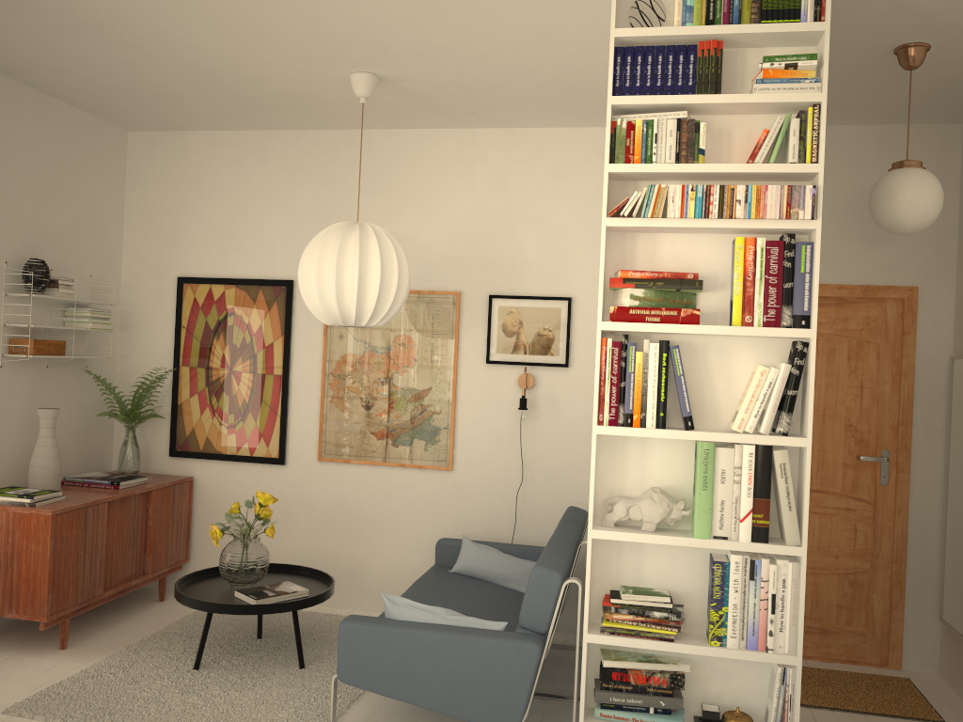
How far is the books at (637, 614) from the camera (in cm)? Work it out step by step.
Endpoints: (603, 612), (680, 617)
Actual size ≈ 27.0 cm
Size in the image = √((680 - 603)² + (617 - 612)²) = 77 px
Focal length ≈ 830 px
Distance from the camera = focal length × actual size / size in the image = 830 × 27.0 / 77 = 291.0 cm
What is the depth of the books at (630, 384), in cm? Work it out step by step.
Endpoints: (631, 342), (627, 426)
Actual size ≈ 29.8 cm
Size in the image = √((631 - 627)² + (426 - 342)²) = 84 px
Distance from the camera = focal length × actual size / size in the image = 830 × 29.8 / 84 = 294.5 cm
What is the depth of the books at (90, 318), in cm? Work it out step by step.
Endpoints: (65, 318), (111, 318)
Actual size ≈ 26.8 cm
Size in the image = 111 - 65 = 46 px
Distance from the camera = focal length × actual size / size in the image = 830 × 26.8 / 46 = 483.6 cm
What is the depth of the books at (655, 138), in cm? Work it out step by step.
Endpoints: (656, 117), (654, 163)
Actual size ≈ 16.1 cm
Size in the image = √((656 - 654)² + (163 - 117)²) = 46 px
Distance from the camera = focal length × actual size / size in the image = 830 × 16.1 / 46 = 290.5 cm
